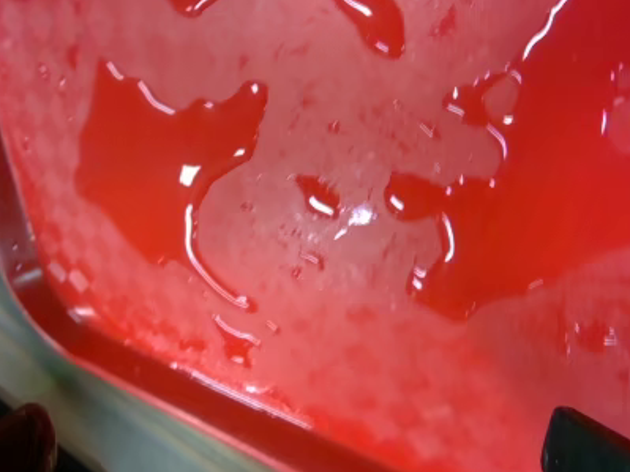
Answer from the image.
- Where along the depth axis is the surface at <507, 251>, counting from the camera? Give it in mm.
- It's about 137 millimeters away.
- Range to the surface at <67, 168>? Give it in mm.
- The camera is 223 millimeters from the surface at <67, 168>.
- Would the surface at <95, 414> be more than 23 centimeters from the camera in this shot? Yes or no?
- Yes.
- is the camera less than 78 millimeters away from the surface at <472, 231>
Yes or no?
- No.
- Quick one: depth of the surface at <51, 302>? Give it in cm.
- The surface at <51, 302> sits about 27.4 centimeters away.
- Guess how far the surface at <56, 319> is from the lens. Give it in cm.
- That's 27.3 centimeters.
